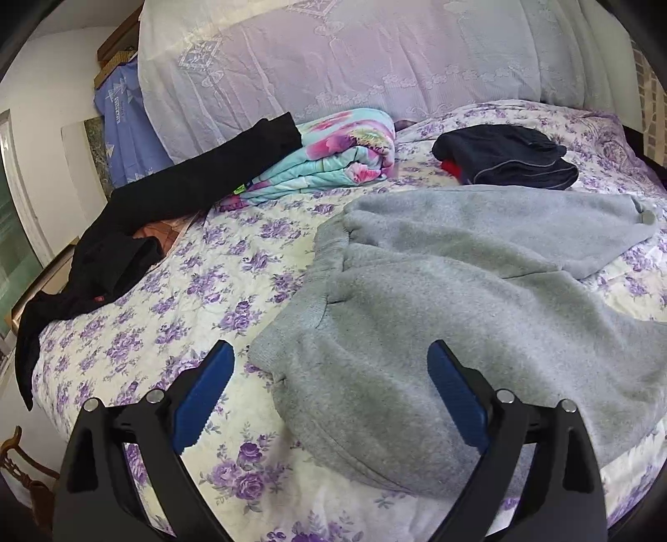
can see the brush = nope
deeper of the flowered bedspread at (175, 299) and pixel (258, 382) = flowered bedspread at (175, 299)
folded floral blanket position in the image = (333, 154)
